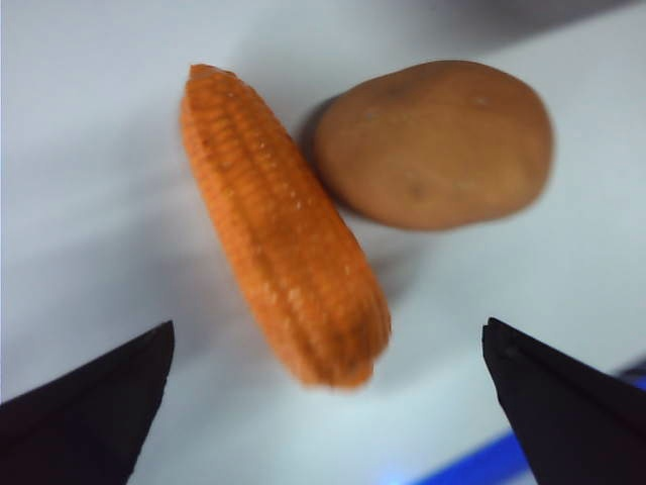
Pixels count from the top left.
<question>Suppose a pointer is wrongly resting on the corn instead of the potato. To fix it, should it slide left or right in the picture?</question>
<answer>right</answer>
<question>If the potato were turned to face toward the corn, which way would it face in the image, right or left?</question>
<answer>left</answer>
